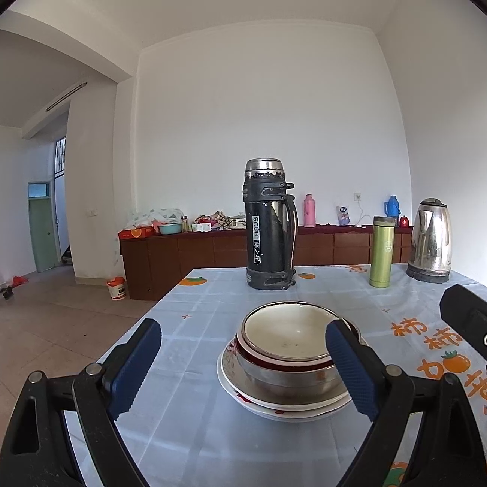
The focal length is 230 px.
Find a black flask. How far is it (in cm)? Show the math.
Pixel: (269, 224)
Opposite edges: (245, 225), (297, 222)
Span in pixels = √((297 − 245)² + (225 − 222)²) = 52 px
Real span ≈ 12.9 cm
Depth = focal length × real span ÷ span in pixels = 230 × 12.9 ÷ 52 = 57.1 cm
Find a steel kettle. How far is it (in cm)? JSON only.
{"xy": [431, 239], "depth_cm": 51.3}
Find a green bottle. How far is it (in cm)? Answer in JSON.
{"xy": [382, 252], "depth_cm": 51.7}
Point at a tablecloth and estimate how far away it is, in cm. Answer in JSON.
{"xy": [202, 300], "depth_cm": 54.0}
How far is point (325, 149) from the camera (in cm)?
233.0
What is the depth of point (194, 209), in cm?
272.4
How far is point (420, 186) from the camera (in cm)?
200.9
